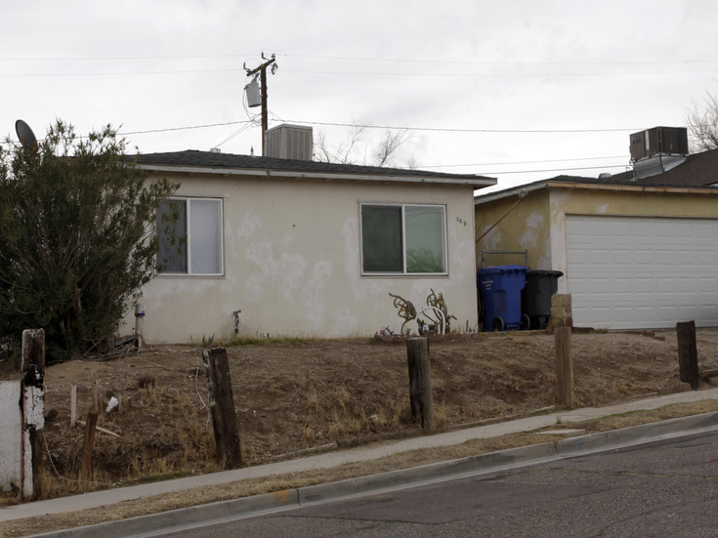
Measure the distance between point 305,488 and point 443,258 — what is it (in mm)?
10601

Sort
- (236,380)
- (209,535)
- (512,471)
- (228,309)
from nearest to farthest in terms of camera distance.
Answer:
1. (209,535)
2. (512,471)
3. (236,380)
4. (228,309)

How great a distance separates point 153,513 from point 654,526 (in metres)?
4.39

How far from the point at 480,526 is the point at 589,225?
14982mm

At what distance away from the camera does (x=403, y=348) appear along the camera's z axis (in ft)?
54.9

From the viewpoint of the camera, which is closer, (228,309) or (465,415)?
(465,415)

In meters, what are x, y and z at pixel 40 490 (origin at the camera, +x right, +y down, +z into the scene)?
(-3.37, 2.35, 10.71)

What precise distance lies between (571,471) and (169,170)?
10164mm

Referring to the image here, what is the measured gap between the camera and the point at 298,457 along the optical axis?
12.2 meters

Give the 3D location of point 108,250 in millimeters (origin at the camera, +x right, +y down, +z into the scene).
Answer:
(-3563, -264, 14402)

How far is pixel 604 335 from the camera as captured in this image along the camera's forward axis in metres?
18.5

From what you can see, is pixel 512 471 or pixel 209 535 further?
pixel 512 471

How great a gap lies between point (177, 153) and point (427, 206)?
16.3 ft

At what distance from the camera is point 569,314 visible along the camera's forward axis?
19054 millimetres

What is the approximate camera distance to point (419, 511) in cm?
833

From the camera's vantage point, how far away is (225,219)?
18.0 meters

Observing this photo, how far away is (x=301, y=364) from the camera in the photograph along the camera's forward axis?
14.9 metres

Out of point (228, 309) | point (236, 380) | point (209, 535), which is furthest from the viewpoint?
point (228, 309)

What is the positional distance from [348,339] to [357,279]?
3.84ft

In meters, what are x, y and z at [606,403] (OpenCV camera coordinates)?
(3.48, 1.90, 14.58)

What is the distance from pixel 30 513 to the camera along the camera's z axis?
9837mm

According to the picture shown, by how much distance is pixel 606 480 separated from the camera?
8.79 meters
